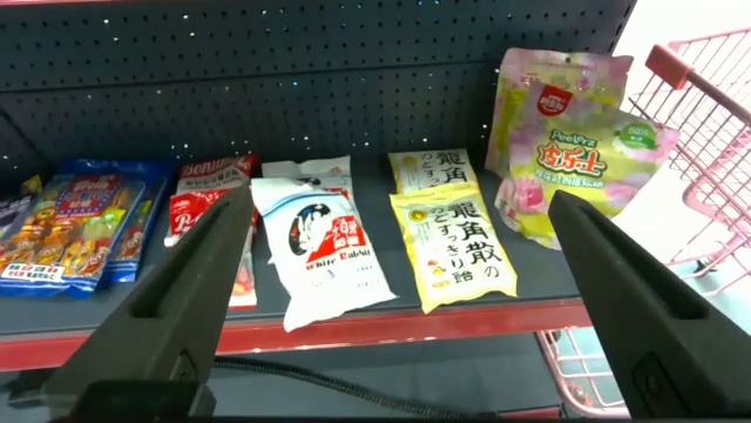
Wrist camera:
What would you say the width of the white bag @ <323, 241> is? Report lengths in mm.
Best guess: 115 millimetres.
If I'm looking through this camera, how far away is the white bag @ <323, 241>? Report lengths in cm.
It's roughly 46.2 centimetres from the lens.
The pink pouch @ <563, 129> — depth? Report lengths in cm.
Estimated at 44.2 centimetres.
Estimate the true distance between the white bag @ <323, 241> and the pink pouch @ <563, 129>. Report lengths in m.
roughly 0.307 metres
